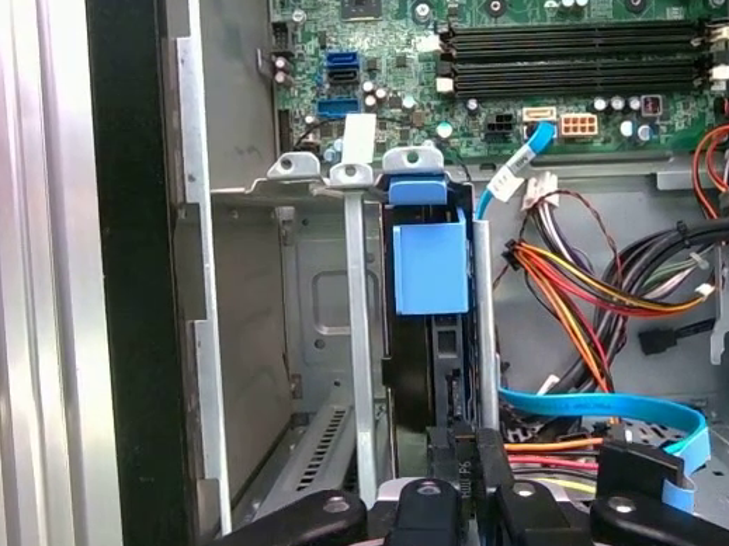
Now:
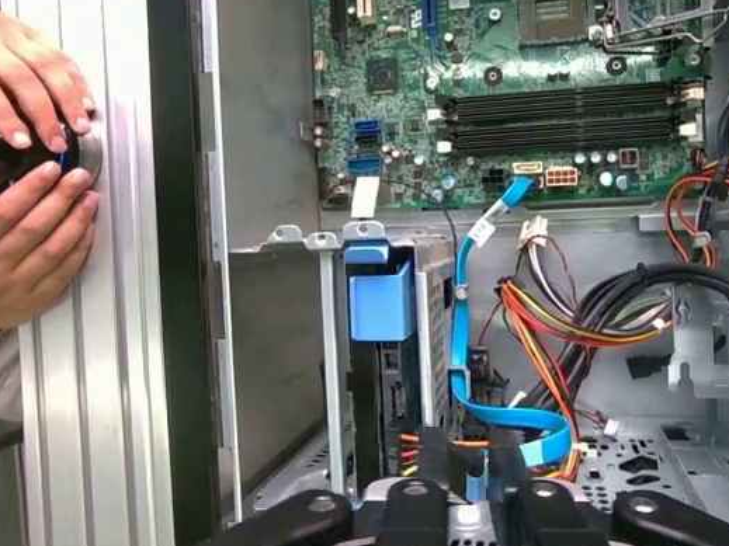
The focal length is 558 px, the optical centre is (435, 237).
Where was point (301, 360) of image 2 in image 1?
[264, 351]
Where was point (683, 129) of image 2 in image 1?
[716, 72]
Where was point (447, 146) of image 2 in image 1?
[448, 84]
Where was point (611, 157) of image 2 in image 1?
[635, 104]
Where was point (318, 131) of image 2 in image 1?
[280, 63]
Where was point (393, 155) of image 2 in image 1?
[378, 95]
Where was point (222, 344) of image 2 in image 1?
[202, 326]
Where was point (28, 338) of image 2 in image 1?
out of view
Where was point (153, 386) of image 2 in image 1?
[47, 397]
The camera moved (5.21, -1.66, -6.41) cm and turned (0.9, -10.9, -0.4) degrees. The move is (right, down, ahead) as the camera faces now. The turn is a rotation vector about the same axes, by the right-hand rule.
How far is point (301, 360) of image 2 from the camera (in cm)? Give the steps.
In image 1: (264, 351)
Lens distortion: small
Corrected for the turn = (264, 351) rotated by (-0.9, 10.9, 0.4) degrees = (374, 355)
Shift in x = 374 - 301 = 73 px
Pixels from centre = 374 - 435 = -61 px
Depth = (focal length * move right - pixels from centre * move ahead) / shift = (558 * 5.21 - (-61) * (-6.41)) / 73 = (2907.18 - 391.01) / 73 = 2516.17 / 73 = 34.5 cm
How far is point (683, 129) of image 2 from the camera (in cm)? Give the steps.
In image 1: (716, 72)
Lens distortion: small
Corrected for the turn = (716, 72) rotated by (-0.9, 10.9, 0.4) degrees = (865, 64)
Shift in x = 865 - 683 = 182 px
Pixels from centre = 865 - 435 = 430 px
Depth = (focal length * move right - pixels from centre * move ahead) / shift = (558 * 5.21 - 430 * (-6.41)) / 182 = (2907.18 - (-2756.3)) / 182 = 5663.48 / 182 = 31.1 cm
